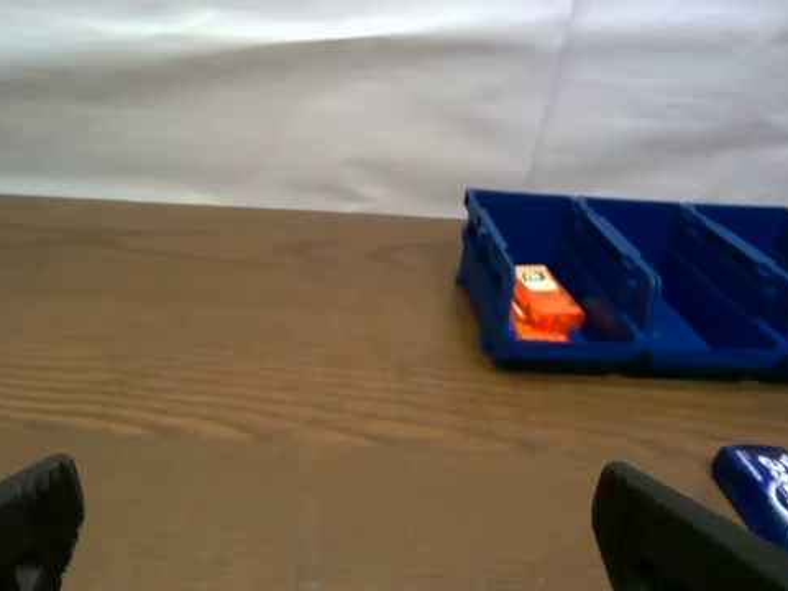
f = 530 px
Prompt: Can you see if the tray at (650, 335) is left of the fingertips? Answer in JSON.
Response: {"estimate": false}

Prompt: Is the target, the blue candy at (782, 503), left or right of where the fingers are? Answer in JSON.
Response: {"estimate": "right"}

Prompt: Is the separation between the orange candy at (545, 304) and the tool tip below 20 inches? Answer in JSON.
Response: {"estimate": true}

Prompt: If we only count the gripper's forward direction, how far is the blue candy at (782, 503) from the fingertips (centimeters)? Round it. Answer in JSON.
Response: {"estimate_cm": 14}

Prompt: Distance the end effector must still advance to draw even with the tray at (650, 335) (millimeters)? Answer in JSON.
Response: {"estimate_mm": 252}

